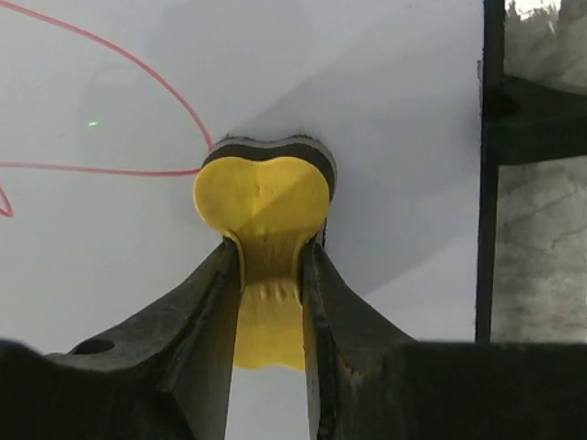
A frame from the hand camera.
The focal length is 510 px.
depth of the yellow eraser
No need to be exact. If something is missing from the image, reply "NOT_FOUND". 0.13 metres.
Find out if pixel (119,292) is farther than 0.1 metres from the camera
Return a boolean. True
